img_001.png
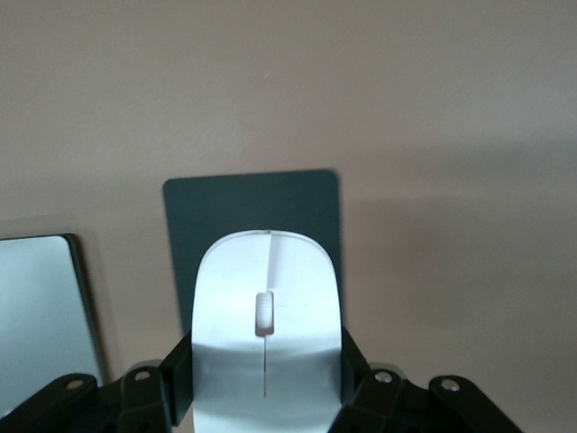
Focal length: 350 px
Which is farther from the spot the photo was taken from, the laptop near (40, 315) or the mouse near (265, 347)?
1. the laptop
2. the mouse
1
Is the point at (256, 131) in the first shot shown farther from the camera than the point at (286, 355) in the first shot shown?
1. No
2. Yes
2
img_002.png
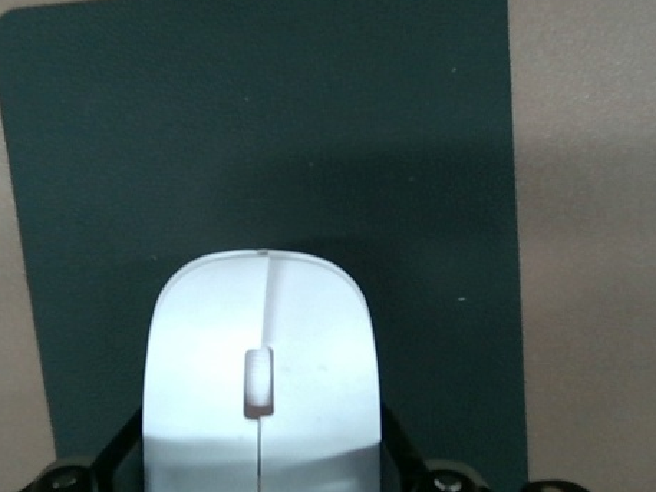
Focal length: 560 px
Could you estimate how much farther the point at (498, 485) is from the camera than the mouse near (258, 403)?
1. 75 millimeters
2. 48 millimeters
1
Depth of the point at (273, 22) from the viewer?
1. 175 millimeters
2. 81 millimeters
1
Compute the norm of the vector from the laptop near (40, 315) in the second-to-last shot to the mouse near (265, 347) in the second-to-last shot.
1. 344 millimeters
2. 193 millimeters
1
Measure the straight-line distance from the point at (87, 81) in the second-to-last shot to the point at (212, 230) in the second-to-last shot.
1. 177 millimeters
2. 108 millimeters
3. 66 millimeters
1
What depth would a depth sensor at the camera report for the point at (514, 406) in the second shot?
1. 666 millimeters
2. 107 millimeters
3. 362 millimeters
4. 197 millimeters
4
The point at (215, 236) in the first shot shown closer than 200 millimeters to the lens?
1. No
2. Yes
1
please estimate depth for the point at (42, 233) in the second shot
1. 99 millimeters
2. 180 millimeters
2
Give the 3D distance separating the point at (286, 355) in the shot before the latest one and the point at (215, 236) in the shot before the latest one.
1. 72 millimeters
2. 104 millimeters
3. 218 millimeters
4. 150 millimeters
3
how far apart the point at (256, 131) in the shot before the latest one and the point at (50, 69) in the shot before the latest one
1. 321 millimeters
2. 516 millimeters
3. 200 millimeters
3
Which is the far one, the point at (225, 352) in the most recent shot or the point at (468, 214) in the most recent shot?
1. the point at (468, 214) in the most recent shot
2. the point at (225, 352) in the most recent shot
1
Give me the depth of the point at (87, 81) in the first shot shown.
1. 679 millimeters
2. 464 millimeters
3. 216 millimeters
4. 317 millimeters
4
